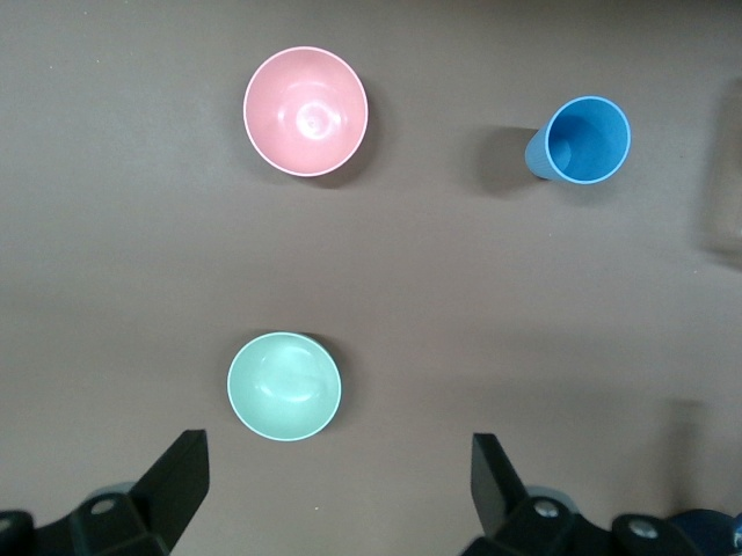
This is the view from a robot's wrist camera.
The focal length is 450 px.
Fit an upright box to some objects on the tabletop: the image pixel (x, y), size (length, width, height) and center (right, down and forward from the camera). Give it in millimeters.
1. blue cup: [586, 141], [85, 85, 102], [214, -141, 485] mm
2. pink bowl: [305, 108], [134, 132, 44], [-72, -187, 516] mm
3. mint green bowl: [282, 386], [133, 128, 40], [-107, 133, 564] mm

